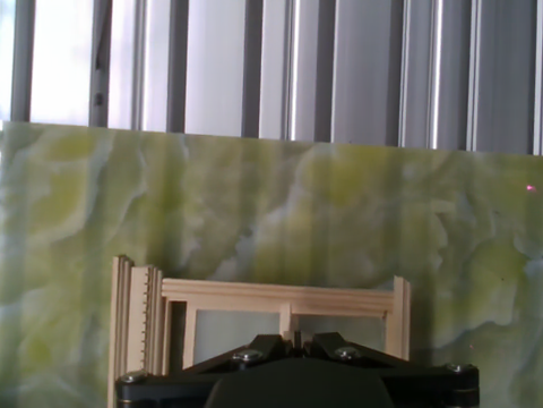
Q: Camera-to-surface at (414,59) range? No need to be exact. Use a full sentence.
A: The surface at (414,59) lies at roughly 28 cm from the camera.
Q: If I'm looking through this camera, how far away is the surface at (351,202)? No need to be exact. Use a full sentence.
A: Looking through the camera, the surface at (351,202) is about 28 cm away.
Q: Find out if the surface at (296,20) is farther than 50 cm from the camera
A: no
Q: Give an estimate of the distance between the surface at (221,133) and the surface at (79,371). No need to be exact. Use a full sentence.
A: A string stretched from the surface at (221,133) to the surface at (79,371) would measure 15 cm.
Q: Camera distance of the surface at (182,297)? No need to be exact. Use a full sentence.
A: The distance between the camera and the surface at (182,297) comes out to 26 cm.
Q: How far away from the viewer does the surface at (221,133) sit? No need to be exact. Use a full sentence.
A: The camera is separated from the surface at (221,133) by 28 cm.
